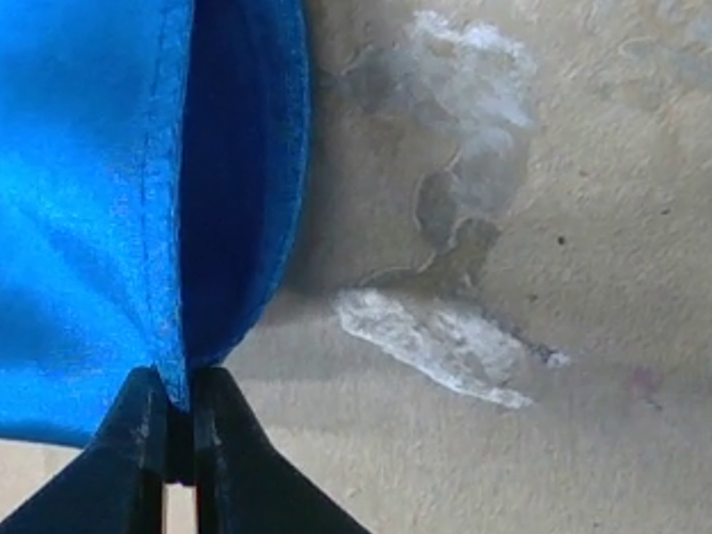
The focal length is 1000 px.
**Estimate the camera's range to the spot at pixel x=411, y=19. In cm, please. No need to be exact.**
The camera is 14 centimetres from the spot at pixel x=411, y=19.

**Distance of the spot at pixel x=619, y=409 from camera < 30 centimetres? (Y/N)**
Y

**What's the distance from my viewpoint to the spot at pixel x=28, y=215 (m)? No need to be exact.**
Roughly 0.18 metres from the viewpoint.

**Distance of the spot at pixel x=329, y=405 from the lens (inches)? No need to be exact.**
Somewhere near 7 inches.

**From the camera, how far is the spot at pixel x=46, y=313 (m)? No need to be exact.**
Maybe 0.19 metres.

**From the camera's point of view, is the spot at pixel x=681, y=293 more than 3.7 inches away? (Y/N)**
Y

